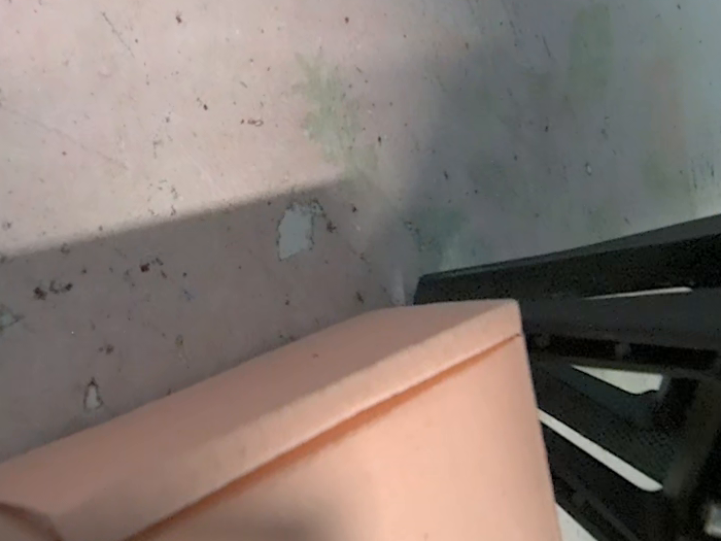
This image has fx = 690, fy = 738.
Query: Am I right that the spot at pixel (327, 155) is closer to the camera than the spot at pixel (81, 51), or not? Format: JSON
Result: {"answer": false}
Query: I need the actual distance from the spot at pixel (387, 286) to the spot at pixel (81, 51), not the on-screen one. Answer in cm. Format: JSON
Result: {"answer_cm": 9.6}
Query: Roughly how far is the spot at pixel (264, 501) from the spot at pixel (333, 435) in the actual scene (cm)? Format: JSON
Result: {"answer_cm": 1.6}
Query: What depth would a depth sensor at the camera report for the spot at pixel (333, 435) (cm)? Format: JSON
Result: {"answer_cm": 10.8}
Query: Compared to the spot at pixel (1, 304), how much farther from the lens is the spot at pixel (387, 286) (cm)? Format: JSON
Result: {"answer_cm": 7.6}
